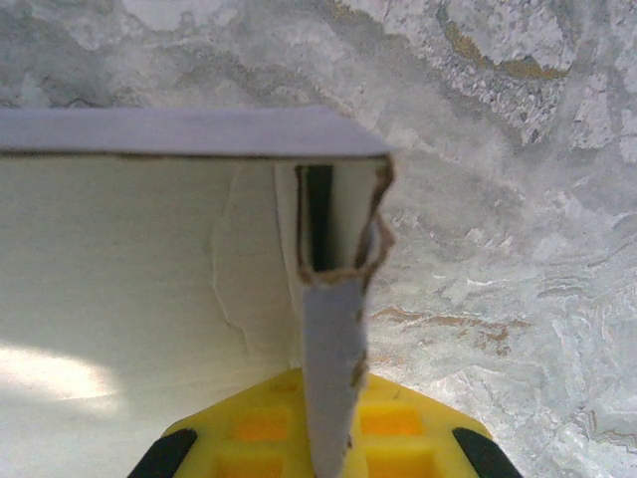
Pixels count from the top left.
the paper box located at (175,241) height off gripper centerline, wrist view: Up by 1.3 inches
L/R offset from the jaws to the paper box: Left by 1.4 inches
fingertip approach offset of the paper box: 0.5 inches
